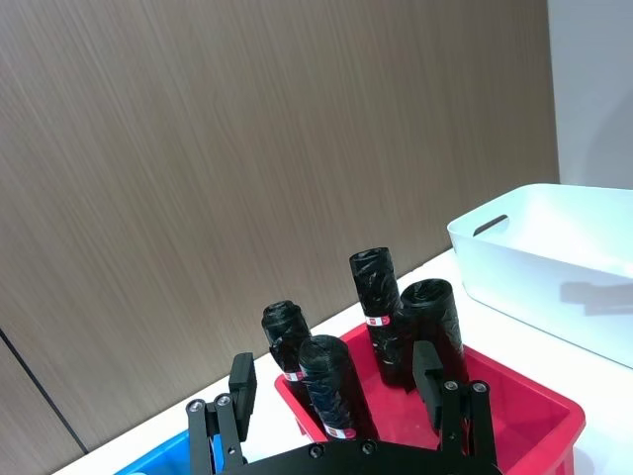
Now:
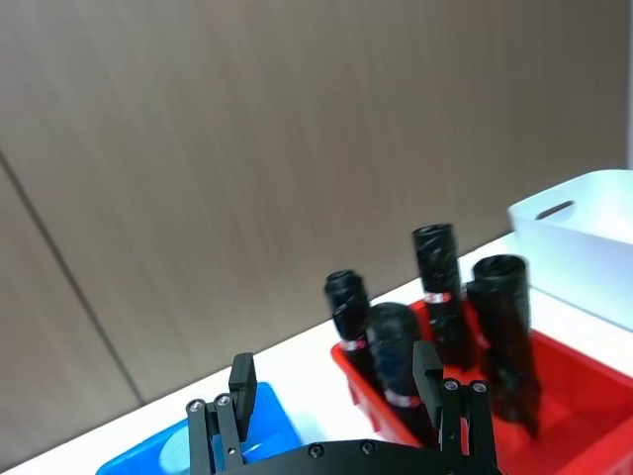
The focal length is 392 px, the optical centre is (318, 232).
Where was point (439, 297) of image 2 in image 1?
[379, 320]
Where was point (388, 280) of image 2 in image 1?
[339, 301]
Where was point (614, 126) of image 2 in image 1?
[544, 140]
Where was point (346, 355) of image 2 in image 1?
[289, 387]
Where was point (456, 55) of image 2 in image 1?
[390, 80]
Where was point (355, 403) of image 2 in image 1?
[302, 433]
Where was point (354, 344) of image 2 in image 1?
[295, 376]
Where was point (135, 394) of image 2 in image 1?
[78, 442]
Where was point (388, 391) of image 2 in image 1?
[325, 424]
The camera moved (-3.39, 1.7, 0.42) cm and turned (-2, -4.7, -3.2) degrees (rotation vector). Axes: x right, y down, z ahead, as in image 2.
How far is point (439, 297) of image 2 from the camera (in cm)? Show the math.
In image 1: (379, 320)
Lens distortion: small
With the camera's turn undone = (379, 320) rotated by (2, 4.7, 3.2) degrees = (407, 311)
Shift in x = 407 - 439 = -32 px
Pixels from centre = 407 - 318 = 89 px
Depth = (focal length * move right - pixels from centre * move ahead) / shift = (392 * (-3.39) - 89 * 0.42) / (-32) = (-1328.88 - 37.38) / (-32) = -1366.26 / (-32) = 42.7 cm
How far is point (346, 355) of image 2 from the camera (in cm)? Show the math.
In image 1: (289, 387)
Lens distortion: small
With the camera's turn undone = (289, 387) rotated by (2, 4.7, 3.2) degrees = (313, 370)
Shift in x = 313 - 346 = -33 px
Pixels from centre = 313 - 318 = -5 px
Depth = (focal length * move right - pixels from centre * move ahead) / shift = (392 * (-3.39) - (-5) * 0.42) / (-33) = (-1328.88 - (-2.1)) / (-33) = -1326.78 / (-33) = 40.2 cm
